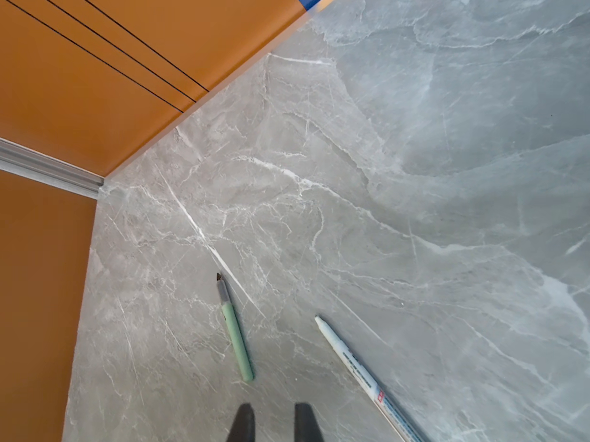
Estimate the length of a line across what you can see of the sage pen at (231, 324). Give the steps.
Real size: about 12.3 cm
Edge pixels: (216, 274), (249, 381)
Size in the image = sqrt((249 - 216)^2 + (381 - 274)^2) = 112 px
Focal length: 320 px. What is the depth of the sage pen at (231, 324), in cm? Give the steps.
Distance from the camera = focal length * real size / size in the image = 320 * 12.3 / 112 = 35.1 cm
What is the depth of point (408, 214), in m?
0.257
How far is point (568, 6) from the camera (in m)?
0.217
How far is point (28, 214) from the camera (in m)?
0.660
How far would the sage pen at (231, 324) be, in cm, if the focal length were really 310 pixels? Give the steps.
Distance from the camera = focal length * real size / size in the image = 310 * 12.3 / 112 = 34.0 cm
